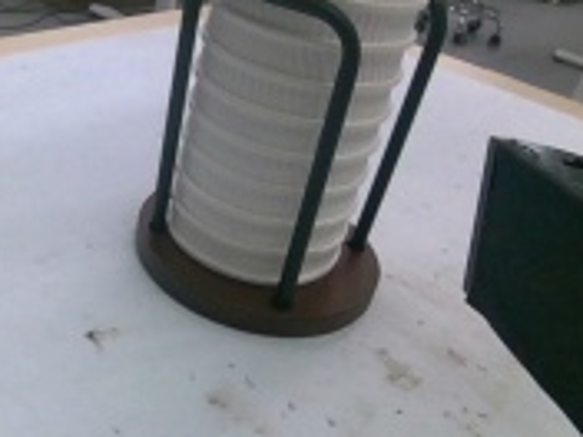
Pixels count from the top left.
Operator: the depth at the spot at (230,206)? No need to be exact.
Robot: Approximately 28 cm
Operator: what depth is the spot at (303,157) at
No need to be exact.
Robot: Approximately 27 cm
Operator: How far is the spot at (107,299) from me, looking through this camera? No need to be exact.
Robot: Approximately 28 cm
Operator: How far from the camera would you say the spot at (501,392) is? No need to be exact.
Robot: Approximately 30 cm
Operator: Give the depth of the spot at (544,4) relative to the camera. No need to be exact.
Robot: Approximately 461 cm
